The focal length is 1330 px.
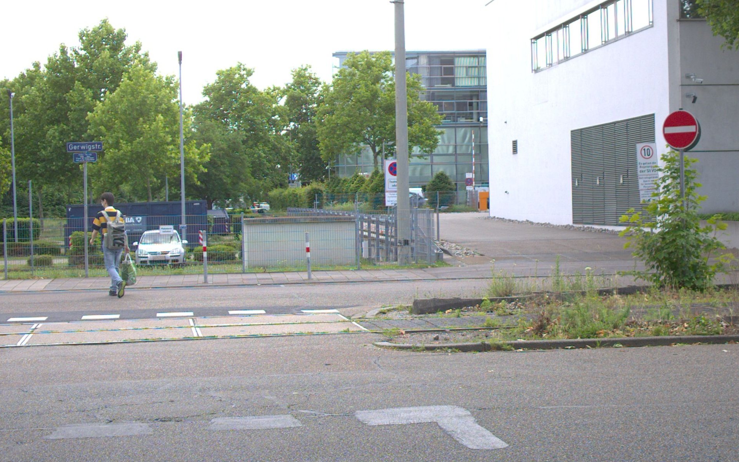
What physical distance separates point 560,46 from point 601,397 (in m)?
40.9

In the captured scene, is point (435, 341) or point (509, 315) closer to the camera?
point (435, 341)

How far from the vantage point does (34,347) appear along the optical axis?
14.8 meters

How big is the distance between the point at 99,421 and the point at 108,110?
61768mm

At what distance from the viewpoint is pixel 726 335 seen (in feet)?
44.2

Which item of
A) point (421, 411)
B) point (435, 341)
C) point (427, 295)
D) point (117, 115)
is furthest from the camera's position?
point (117, 115)

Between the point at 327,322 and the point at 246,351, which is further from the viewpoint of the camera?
the point at 327,322

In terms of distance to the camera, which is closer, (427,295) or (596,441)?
(596,441)

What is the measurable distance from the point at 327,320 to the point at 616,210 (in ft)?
90.4

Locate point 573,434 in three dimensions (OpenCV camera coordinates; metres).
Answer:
(1.30, 1.28, 8.42)

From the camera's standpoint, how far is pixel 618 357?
1262 cm

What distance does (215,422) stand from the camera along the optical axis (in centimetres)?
911

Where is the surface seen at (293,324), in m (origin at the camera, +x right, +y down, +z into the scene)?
(-0.96, 1.18, 16.75)

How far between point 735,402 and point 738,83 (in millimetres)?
29072

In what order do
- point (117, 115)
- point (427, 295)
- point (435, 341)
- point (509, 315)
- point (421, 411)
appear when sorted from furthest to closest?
point (117, 115) → point (427, 295) → point (509, 315) → point (435, 341) → point (421, 411)

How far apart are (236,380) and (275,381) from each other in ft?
1.44

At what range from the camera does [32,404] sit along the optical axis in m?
10.1

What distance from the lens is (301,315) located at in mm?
17963

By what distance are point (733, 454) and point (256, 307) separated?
12.4 meters

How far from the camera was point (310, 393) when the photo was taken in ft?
34.0

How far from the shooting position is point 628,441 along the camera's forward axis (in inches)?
325

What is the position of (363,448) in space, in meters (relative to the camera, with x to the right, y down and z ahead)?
(-0.04, 1.32, 8.12)

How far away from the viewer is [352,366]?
1205 cm
